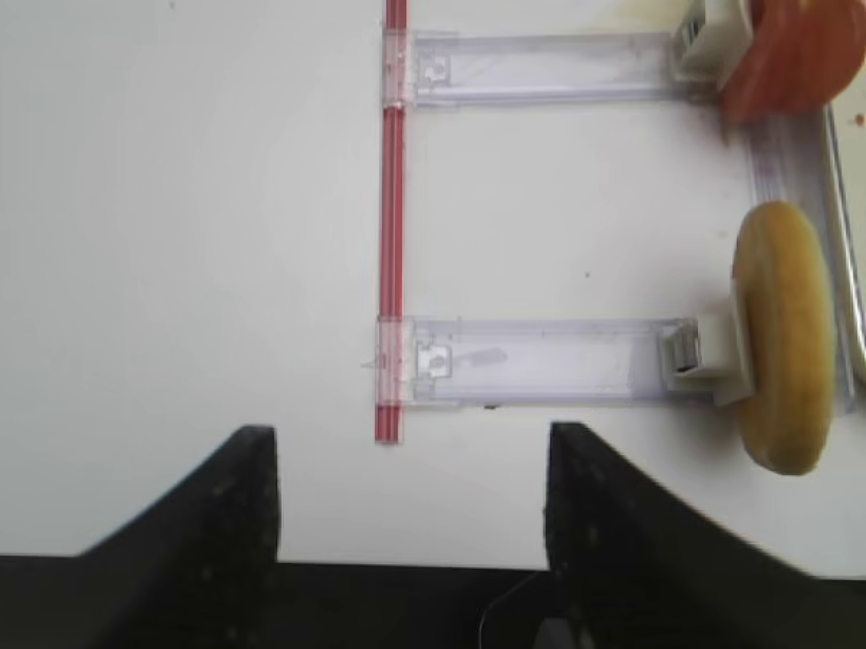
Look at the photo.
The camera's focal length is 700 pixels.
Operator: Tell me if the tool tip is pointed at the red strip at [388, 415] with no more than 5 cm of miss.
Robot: No.
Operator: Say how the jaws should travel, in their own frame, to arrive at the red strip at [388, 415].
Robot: 0.8 cm to the left, 8.1 cm down and 16.0 cm forward.
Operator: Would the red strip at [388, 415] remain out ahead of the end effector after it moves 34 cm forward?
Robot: No.
